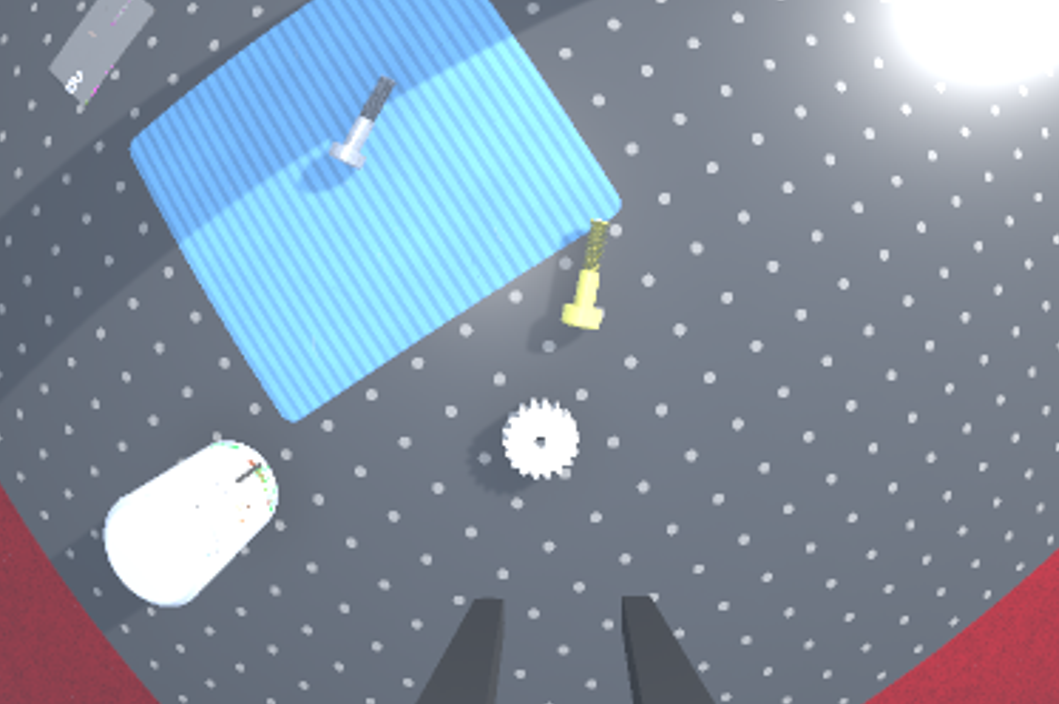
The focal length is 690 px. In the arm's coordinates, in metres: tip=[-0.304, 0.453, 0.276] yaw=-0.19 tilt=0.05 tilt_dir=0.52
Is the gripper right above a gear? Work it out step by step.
Gear: pixel (540, 449)
Where the gripper would land: (541, 362)
Offset right in the image ≈ -0.002 m
Offset up in the image ≈ -0.050 m
Image right, in the arm's axes = (cos(yaw), sin(yaw)) = (cos(-0.19), sin(-0.19)) = (0.982, -0.189)
Image up, in the arm's axes = (-sin(yaw), cos(yaw)) = (0.189, 0.982)
Move = offset right × image right + offset up × image up = -0.002 × (0.982, -0.189) + (-0.050) × (0.189, 0.982) = (-0.011, -0.049) m
New position = tip + move = (-0.304, 0.453) + (-0.011, -0.049) = (-0.315, 0.404) m
Length of the move = √((-0.011)² + (-0.049)²) = 0.050 m
Lined up (within 0.02 m)? 0.050 ≥ 0.02, so no
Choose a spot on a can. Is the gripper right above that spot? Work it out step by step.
Can: pixel (188, 523)
Where the gripper would land: (541, 362)
Offset right in the image ≈ -0.184 m
Offset up in the image ≈ -0.063 m
Image right, in the arm's axes = (cos(yaw), sin(yaw)) = (cos(-0.19), sin(-0.19)) = (0.982, -0.189)
Image up, in the arm's axes = (-sin(yaw), cos(yaw)) = (0.189, 0.982)
Move = offset right × image right + offset up × image up = -0.184 × (0.982, -0.189) + (-0.063) × (0.189, 0.982) = (-0.193, -0.027) m
New position = tip + move = (-0.304, 0.453) + (-0.193, -0.027) = (-0.497, 0.426) m
Length of the move = √((-0.193)² + (-0.027)²) = 0.195 m
Lined up (within 0.02 m)? 0.195 ≥ 0.02, so no
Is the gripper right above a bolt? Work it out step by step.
Bolt: pixel (589, 282)
Where the gripper would land: (541, 362)
Offset right in the image ≈ 0.028 m
Offset up in the image ≈ 0.050 m
Image right, in the arm's axes = (cos(yaw), sin(yaw)) = (cos(-0.19), sin(-0.19)) = (0.982, -0.189)
Image up, in the arm's axes = (-sin(yaw), cos(yaw)) = (0.189, 0.982)
Move = offset right × image right + offset up × image up = 0.028 × (0.982, -0.189) + 0.050 × (0.189, 0.982) = (0.037, 0.044) m
New position = tip + move = (-0.304, 0.453) + (0.037, 0.044) = (-0.267, 0.497) m
Length of the move = √(0.037² + 0.044²) = 0.057 m
Lined up (within 0.02 m)? 0.057 ≥ 0.02, so no
